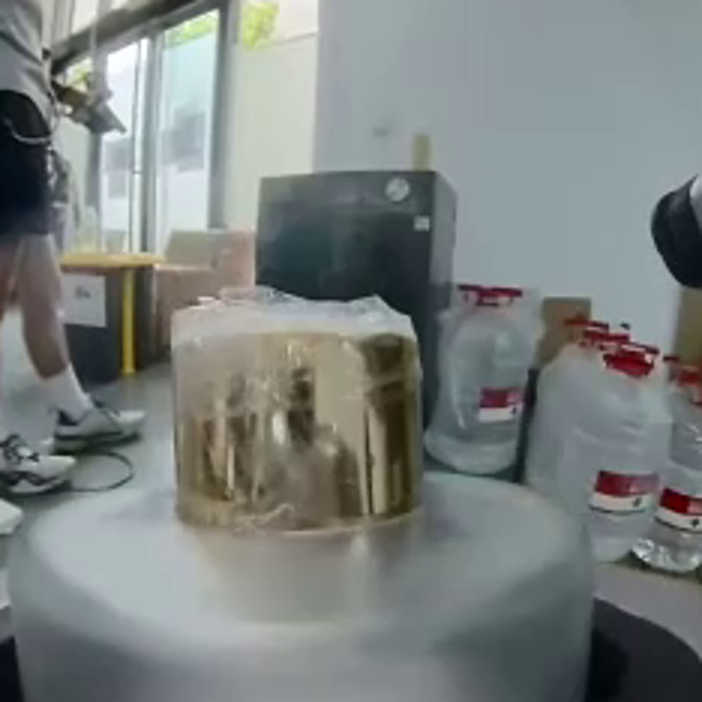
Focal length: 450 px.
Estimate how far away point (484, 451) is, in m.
1.235
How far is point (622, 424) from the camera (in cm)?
86.8
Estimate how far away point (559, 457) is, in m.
1.045
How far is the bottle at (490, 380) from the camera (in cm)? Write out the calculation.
Actual span ≈ 25.1 cm
Endpoints: (442, 371), (527, 388)
Span in pixels = √((527 − 442)² + (388 − 371)²) = 87 px
Depth = focal length × actual span / span in pixels = 450 × 25.1 / 87 = 129.8 cm
